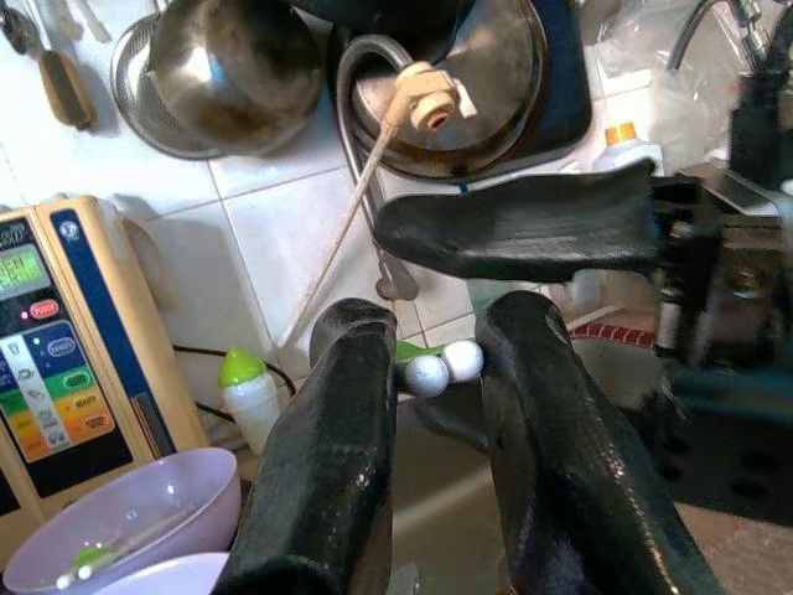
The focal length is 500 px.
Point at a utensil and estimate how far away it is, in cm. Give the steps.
Position in the image: (236, 62)
Opposite edges: (154, 77), (321, 77)
Span in the image = 321 − 154 = 167 px
True span ≈ 16.8 cm
Distance = focal length × true span ÷ span in the image = 500 × 16.8 ÷ 167 = 50.3 cm
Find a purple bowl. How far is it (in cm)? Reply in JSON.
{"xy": [196, 482], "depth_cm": 38.7}
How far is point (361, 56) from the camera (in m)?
0.54
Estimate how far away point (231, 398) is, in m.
0.50
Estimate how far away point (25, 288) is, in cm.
39.1
